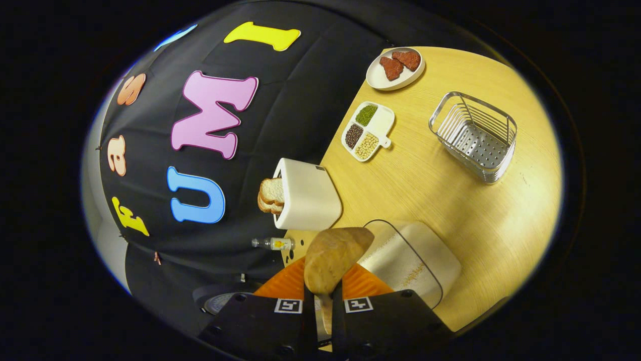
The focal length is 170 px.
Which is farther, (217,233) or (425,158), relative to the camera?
(217,233)

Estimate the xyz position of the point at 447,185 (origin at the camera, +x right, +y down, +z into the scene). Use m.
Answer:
(0.199, 0.007, 0.194)

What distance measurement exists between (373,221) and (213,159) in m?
0.62

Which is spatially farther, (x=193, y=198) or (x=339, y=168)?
(x=193, y=198)

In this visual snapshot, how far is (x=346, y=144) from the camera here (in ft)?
1.47

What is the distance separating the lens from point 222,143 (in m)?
0.53

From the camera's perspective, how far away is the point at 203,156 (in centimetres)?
52.3

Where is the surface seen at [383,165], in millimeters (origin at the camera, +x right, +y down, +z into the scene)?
(136, -37, 328)

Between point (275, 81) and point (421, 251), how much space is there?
2.287 feet

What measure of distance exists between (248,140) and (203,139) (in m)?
0.19

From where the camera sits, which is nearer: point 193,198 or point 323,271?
point 323,271

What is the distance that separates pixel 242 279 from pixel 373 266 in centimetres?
103.8

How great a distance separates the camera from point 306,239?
1.836ft

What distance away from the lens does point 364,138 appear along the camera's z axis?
38.2 centimetres

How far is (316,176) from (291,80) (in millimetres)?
429

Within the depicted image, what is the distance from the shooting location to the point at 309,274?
0.296 ft

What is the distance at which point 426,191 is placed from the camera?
22.9cm

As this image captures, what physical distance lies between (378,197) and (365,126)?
0.21 meters

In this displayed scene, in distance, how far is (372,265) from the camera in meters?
0.27

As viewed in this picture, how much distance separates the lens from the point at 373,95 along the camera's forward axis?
38.4cm

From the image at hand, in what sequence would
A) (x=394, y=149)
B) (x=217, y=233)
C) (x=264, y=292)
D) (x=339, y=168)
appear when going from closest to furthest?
(x=264, y=292)
(x=394, y=149)
(x=339, y=168)
(x=217, y=233)

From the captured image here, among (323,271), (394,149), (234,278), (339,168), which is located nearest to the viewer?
(323,271)

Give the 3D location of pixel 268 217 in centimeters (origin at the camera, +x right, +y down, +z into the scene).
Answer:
(-25.8, 20.6, 75.8)
